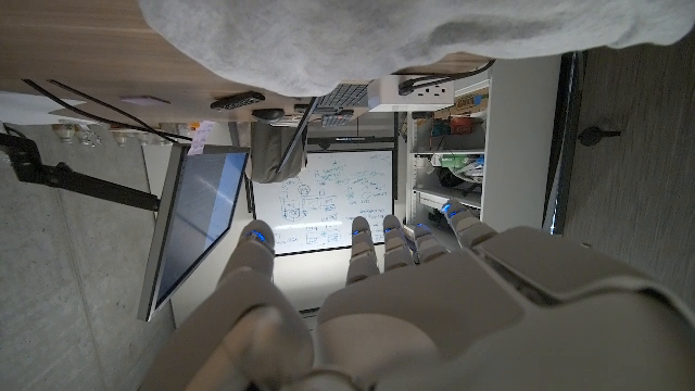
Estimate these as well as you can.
(1) I want to know how far the grey-white shirt located at (358, 43) is from the spot at (254, 79). I need it in mm. Tell me briefly.
Solution: Best guess: 96 mm.
(2) How far into the scene is the spot at (485, 87), counting from the camera, in mm? Tell me briefly.
Solution: Around 1319 mm.
(3) Depth comparison between the grey-white shirt located at (358, 43) and the spot at (299, 241): which is farther? Answer in a sentence.
Solution: The farther one is the spot at (299, 241).
(4) Guess how far the spot at (149, 85) is from the lens. I need it in mm. Tell me briefly.
Solution: Approximately 458 mm.
(5) Work out which of the spot at (254, 79) and the spot at (289, 228) is closer to the camera. Answer in a sentence.
Solution: The spot at (254, 79) is nearer the lens.
(6) Tell me the distance from the camera to the spot at (578, 46). I need it in mm. Answer in a sentence.
Solution: Its depth is about 124 mm.
(7) what depth is the spot at (158, 162) at
I need it in mm. Answer in a sentence.
Solution: That's 1883 mm.
(8) What's the as-the-crow-flies distance from the spot at (485, 87) to the spot at (289, 228), in mm? Answer in a sentence.
Solution: I'd say 1617 mm.
